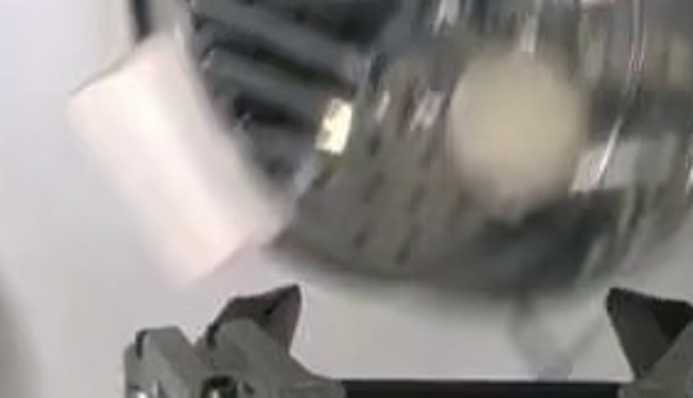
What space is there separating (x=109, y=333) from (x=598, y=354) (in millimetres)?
350

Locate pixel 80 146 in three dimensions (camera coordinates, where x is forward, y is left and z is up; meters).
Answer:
(0.468, 0.149, 0.031)

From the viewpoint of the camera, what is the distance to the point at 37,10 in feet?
1.50

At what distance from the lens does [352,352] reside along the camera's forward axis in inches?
21.07

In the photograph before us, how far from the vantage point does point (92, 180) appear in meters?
0.47

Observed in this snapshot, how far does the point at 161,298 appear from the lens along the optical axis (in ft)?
1.60

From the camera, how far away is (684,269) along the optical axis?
1.782 feet

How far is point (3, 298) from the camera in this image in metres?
0.45

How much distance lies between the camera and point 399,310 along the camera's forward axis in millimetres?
548

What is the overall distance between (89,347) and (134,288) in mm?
39

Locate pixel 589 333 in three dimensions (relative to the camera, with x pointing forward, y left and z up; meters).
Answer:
(0.599, -0.181, -0.099)

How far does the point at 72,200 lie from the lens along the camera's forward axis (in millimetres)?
468

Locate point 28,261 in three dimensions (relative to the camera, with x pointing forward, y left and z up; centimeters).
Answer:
(46.0, 17.2, -3.2)

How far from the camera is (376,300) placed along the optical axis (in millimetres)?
542
